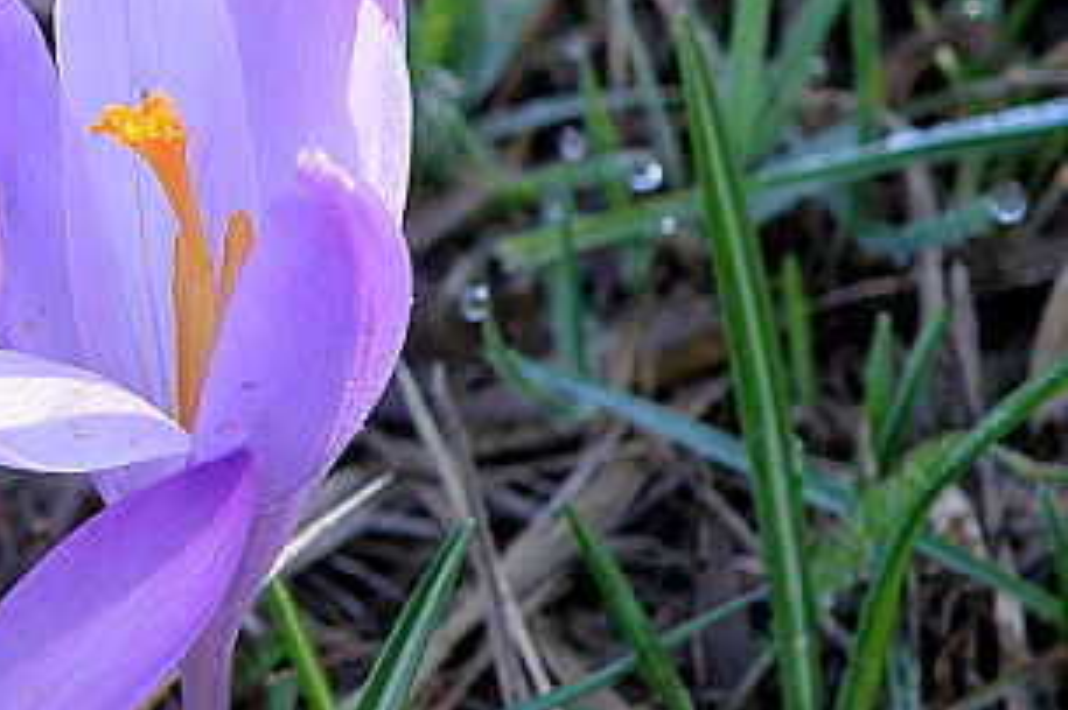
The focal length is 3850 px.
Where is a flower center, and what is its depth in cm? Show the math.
Location: (190, 243)
Endpoints: (152, 92), (190, 428)
Span in pixels = sqrt((190 - 152)^2 + (428 - 92)^2) = 338 px
True span ≈ 2.1 cm
Depth = focal length * true span / span in pixels = 3850 * 2.1 / 338 = 23.9 cm
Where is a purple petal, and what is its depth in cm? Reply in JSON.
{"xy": [124, 61], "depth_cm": 24.4}
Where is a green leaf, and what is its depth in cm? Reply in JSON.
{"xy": [761, 445], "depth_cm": 30.6}
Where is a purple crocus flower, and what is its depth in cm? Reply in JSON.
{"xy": [183, 222], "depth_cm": 23.7}
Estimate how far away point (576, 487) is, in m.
0.356
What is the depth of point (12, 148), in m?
0.240
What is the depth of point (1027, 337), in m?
0.367
